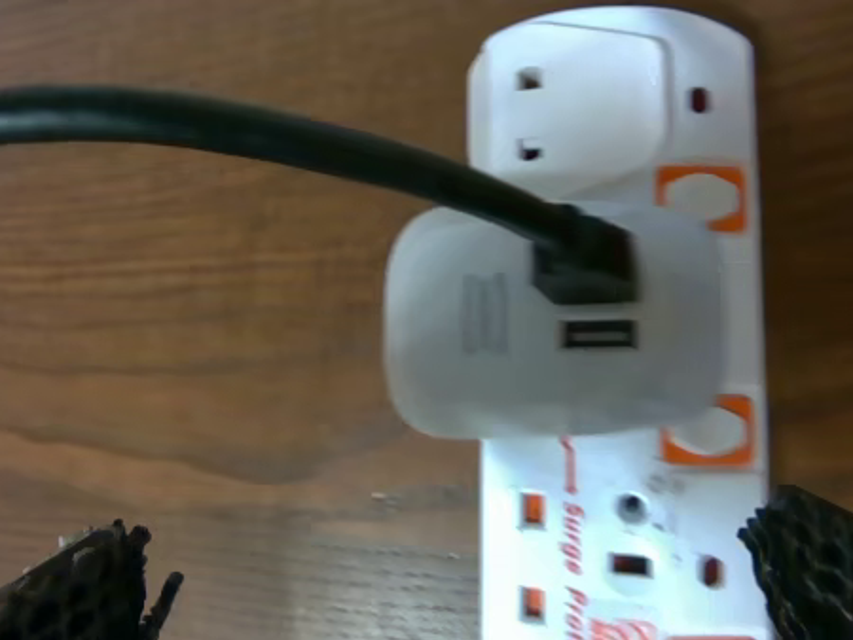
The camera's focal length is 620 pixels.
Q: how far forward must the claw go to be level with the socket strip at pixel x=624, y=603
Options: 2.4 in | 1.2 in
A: 1.2 in
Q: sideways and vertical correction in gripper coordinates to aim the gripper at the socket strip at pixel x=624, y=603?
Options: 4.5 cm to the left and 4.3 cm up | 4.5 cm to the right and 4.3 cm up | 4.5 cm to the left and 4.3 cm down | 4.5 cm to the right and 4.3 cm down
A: 4.5 cm to the right and 4.3 cm down
